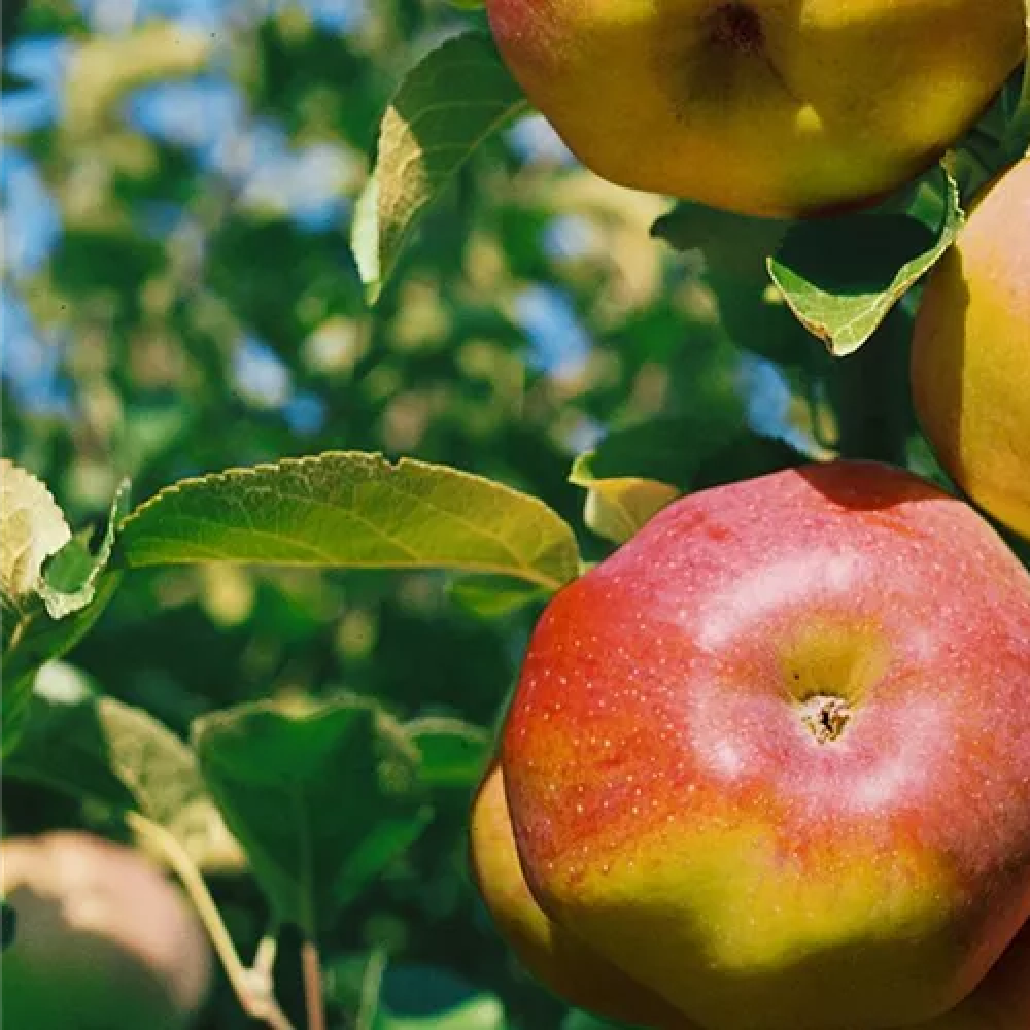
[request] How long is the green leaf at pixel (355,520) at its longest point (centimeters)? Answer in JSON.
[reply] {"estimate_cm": 6.9}
